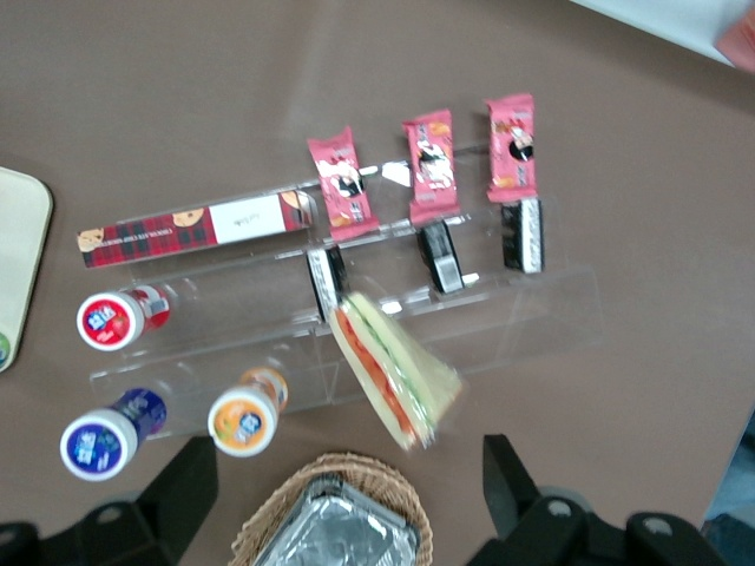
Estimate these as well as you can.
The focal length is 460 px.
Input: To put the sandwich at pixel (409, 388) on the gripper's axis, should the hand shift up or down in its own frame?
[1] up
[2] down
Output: 2
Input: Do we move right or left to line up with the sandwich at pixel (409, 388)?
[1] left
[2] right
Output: 2
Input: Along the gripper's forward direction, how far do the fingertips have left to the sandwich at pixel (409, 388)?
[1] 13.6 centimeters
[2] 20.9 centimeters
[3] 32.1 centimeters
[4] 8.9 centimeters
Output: 2
